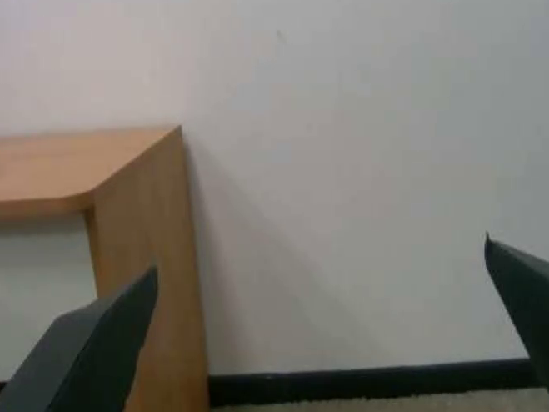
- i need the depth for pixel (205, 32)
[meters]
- Approximately 0.683 meters.
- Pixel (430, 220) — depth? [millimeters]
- Approximately 731 millimeters.
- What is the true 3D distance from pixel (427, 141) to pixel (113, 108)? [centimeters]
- Approximately 54.9 centimeters.
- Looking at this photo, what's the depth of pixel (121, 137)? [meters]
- Approximately 0.647 meters.
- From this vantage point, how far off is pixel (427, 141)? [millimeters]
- Approximately 702 millimeters.
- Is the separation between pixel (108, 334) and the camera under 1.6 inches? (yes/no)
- No.
